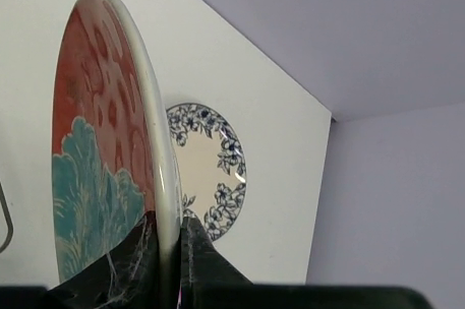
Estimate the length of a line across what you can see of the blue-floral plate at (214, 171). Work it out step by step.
Physical size ~ 21.2 cm
Opposite edges: (199, 104), (223, 234)
Apparent size = sqrt((223 - 199)**2 + (234 - 104)**2) = 132 px
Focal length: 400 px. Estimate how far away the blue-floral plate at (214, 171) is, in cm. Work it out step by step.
Distance = focal length * physical size / apparent size = 400 * 21.2 / 132 = 64.2 cm
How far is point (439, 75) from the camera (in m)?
0.711
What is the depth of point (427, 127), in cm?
79.5
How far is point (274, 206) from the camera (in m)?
0.762
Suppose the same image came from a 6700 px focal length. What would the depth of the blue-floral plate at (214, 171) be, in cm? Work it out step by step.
Distance = focal length * physical size / apparent size = 6700 * 21.2 / 132 = 1076.1 cm
